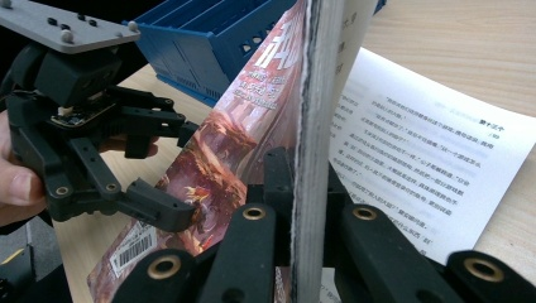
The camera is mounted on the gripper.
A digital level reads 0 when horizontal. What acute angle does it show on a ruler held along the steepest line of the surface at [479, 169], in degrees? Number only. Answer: 1
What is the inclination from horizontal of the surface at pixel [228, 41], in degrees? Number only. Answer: 87
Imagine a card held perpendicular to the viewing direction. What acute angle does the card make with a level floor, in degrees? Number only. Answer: 48
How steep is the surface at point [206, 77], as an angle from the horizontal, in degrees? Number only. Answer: 89
